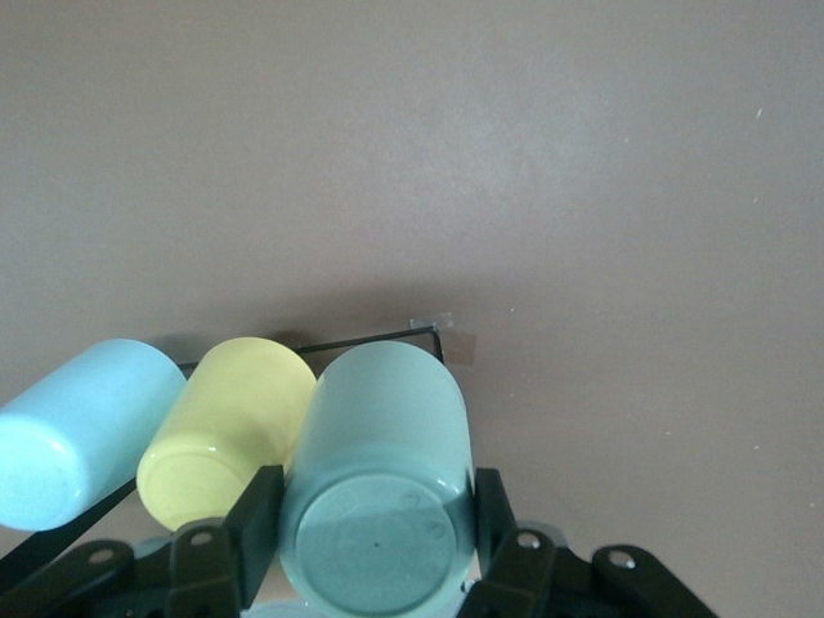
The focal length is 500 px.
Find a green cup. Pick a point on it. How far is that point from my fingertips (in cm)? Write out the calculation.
Where the fingertips would meet: at (382, 492), depth ≈ 16.4 cm
Green cup: at (377, 496), depth ≈ 12.9 cm
Ahead = object depth - fingertip depth = 12.9 - 16.4 = -3.5 cm
Right of the fingertips ≈ 0.1 cm
Down from the fingertips ≈ -1.2 cm
Straight-line distance = sqrt(ahead^2 + right^2 + down^2) = sqrt((-3.5)^2 + 0.1^2 + (-1.2)^2) = 3.7 cm
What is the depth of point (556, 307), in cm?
35.5
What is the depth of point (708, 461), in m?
0.372
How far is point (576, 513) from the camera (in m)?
0.382
